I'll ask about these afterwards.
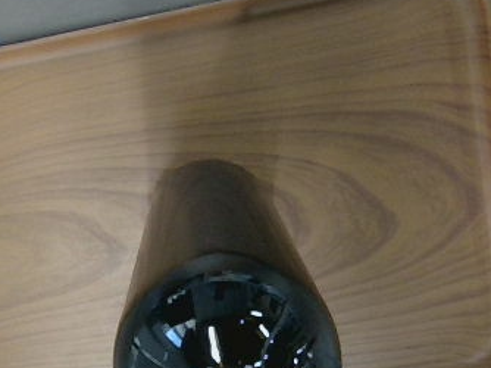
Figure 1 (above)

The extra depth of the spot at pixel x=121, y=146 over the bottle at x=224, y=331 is 0.18 metres.
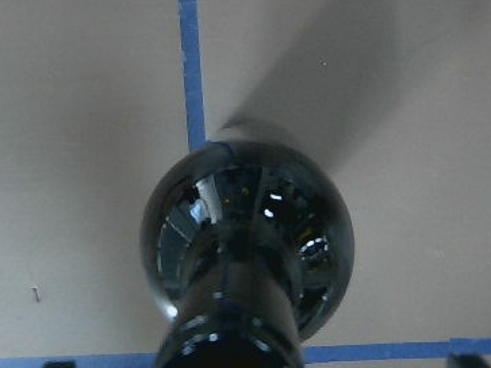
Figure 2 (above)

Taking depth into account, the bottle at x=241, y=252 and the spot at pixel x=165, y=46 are 0.20 metres apart.
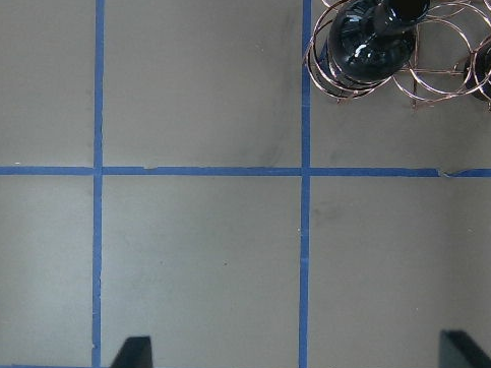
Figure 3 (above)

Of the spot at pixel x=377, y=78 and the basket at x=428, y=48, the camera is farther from the basket at x=428, y=48.
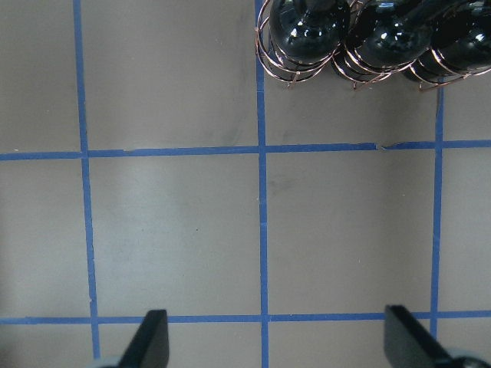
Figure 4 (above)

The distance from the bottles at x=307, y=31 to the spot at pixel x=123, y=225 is 0.35 metres.
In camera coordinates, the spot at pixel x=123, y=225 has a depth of 0.50 metres.
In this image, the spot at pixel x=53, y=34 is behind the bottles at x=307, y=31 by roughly 0.18 metres.
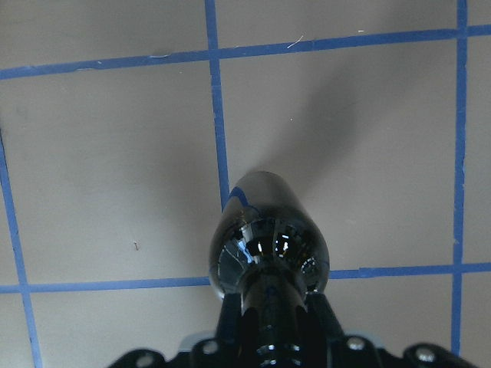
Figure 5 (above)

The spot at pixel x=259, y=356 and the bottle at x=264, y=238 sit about 0.08 metres from each other.
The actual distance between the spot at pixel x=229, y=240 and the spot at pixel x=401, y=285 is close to 0.26 metres.
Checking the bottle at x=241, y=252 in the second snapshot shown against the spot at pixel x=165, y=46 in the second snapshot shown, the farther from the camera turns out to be the spot at pixel x=165, y=46 in the second snapshot shown.
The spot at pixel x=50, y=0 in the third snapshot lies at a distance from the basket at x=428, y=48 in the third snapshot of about 0.44 metres.
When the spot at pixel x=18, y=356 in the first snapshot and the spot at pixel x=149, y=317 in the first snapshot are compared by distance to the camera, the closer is the spot at pixel x=149, y=317 in the first snapshot.
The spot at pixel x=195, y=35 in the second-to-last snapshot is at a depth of 0.47 metres.
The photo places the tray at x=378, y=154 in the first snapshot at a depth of 0.37 metres.
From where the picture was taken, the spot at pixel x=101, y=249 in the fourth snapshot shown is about 0.50 metres away.
